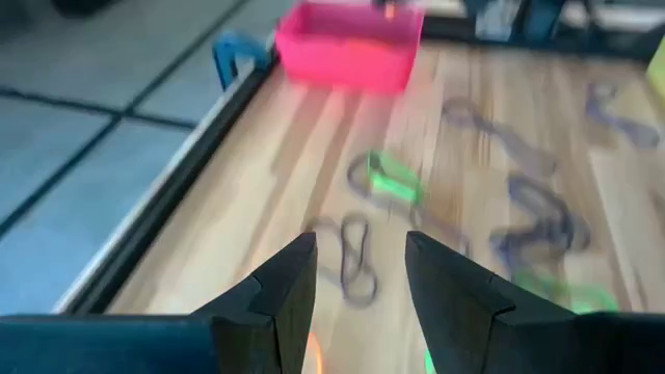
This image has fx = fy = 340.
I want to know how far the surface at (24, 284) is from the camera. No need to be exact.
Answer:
around 120cm
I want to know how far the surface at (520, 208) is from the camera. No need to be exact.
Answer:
around 32cm
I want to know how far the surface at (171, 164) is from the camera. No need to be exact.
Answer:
around 35cm
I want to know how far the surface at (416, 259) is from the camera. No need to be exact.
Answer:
around 9cm
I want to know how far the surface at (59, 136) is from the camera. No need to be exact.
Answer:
around 174cm
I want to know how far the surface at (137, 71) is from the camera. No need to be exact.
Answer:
around 216cm
